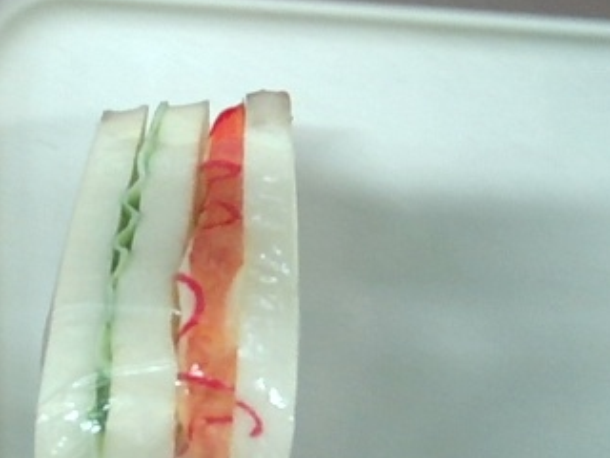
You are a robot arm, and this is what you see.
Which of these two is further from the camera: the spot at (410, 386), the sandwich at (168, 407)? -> The spot at (410, 386)
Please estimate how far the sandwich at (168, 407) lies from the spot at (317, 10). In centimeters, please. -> Approx. 15.6 centimeters
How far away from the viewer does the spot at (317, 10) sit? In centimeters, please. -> Approx. 23.7 centimeters
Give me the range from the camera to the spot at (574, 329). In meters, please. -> Approx. 0.258 meters
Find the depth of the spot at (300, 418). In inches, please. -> Approx. 10.4 inches
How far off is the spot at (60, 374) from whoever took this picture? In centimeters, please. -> Approx. 11.7 centimeters
